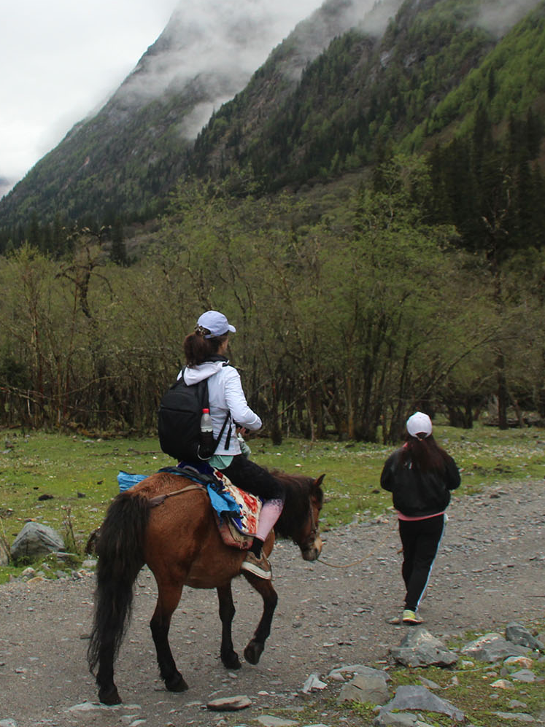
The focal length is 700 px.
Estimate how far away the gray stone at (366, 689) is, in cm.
502.0
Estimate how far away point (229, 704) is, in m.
4.961
